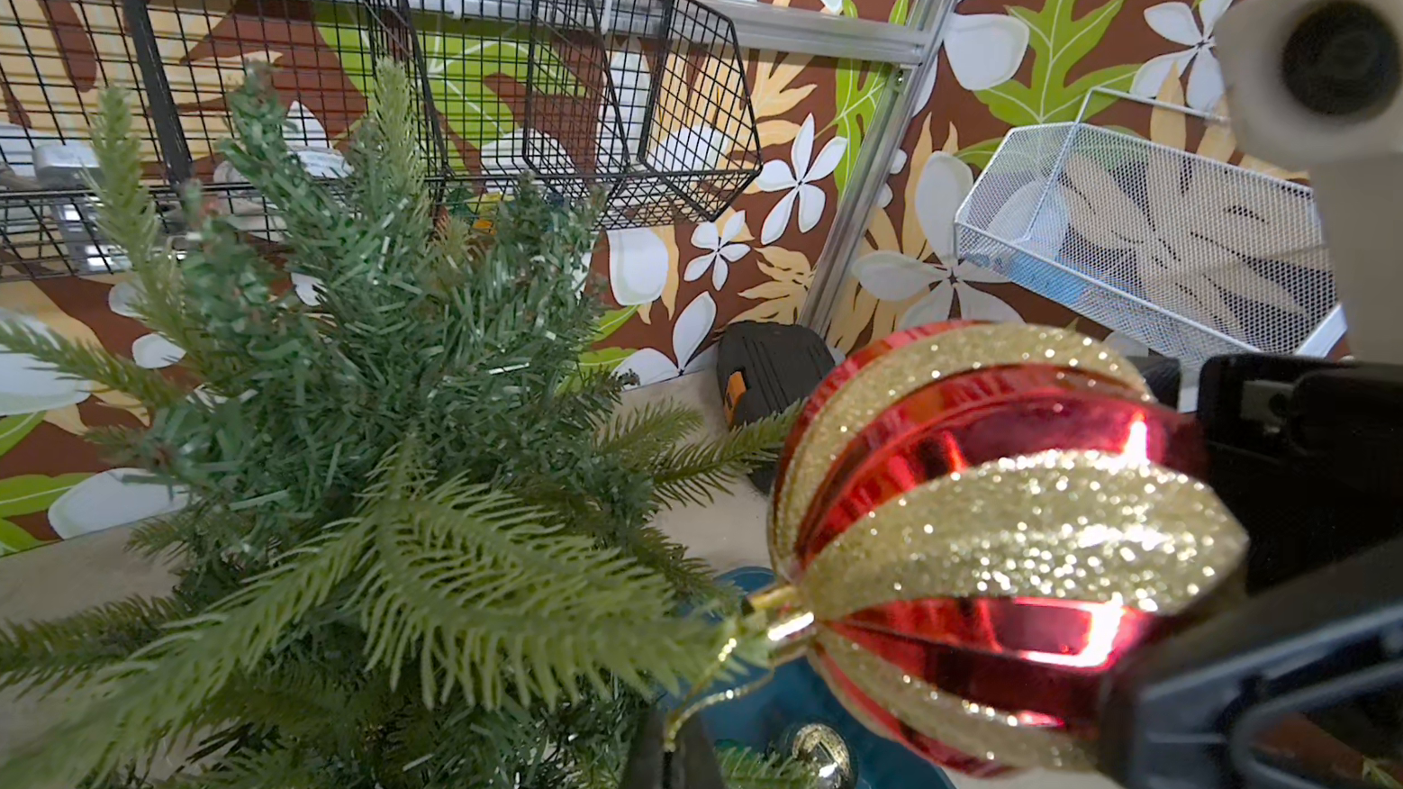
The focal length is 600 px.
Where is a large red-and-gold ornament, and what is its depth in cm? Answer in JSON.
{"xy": [1000, 528], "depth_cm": 8.2}
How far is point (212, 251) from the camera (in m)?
0.119
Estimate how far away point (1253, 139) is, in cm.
11.5
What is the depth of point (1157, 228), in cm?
55.4
